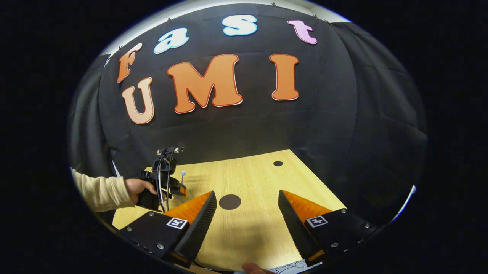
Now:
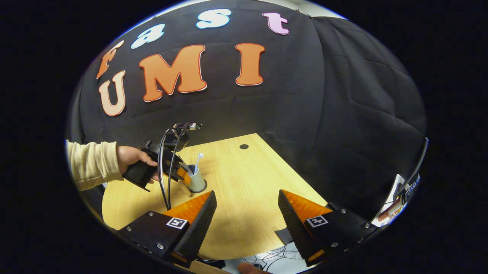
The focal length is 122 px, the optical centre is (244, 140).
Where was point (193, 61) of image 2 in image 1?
[227, 72]
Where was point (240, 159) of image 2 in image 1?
[274, 177]
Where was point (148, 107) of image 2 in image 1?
[180, 119]
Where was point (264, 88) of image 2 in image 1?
[299, 102]
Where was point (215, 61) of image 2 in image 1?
[250, 74]
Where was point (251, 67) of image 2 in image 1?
[286, 80]
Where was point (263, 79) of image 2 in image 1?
[299, 93]
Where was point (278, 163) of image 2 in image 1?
[313, 181]
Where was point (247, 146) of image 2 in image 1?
[281, 163]
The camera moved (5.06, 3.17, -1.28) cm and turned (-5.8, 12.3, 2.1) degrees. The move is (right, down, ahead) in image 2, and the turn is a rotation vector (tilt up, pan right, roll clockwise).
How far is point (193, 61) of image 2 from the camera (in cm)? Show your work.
Match in image 1: (227, 72)
Lens distortion: too large to triangulate
Estimated depth ≈ 44.4 cm
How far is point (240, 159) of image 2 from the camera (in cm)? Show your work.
Match in image 1: (274, 177)
Lens distortion: too large to triangulate
Estimated depth ≈ 58.7 cm
